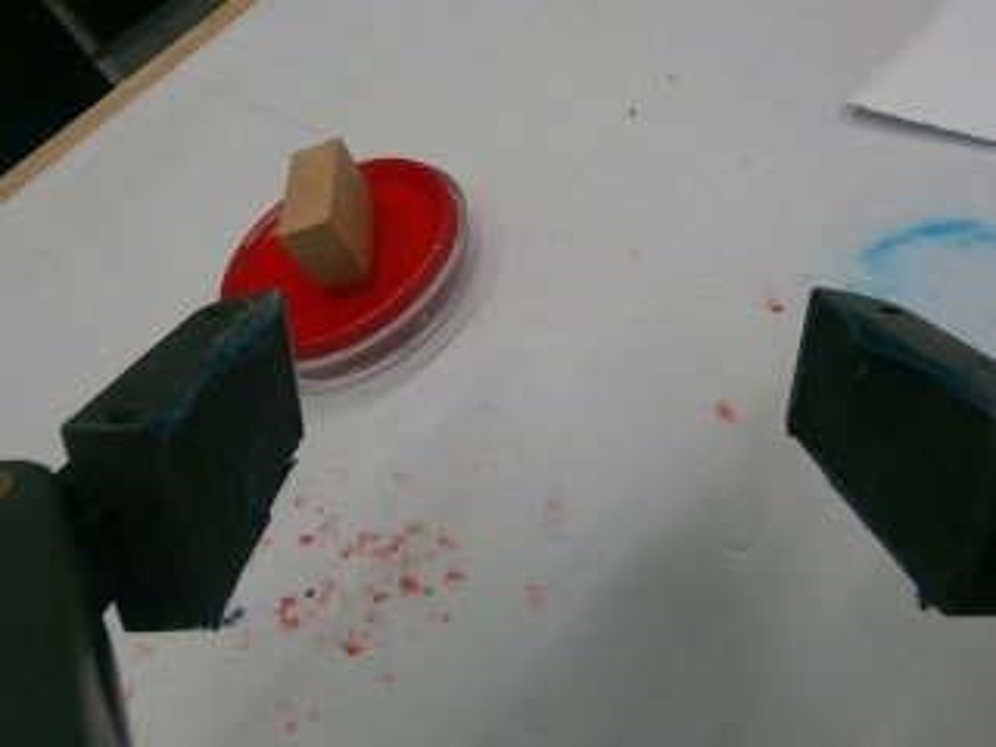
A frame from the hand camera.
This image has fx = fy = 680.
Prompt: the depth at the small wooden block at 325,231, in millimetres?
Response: 166 mm

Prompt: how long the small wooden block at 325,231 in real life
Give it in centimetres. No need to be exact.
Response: 4 cm

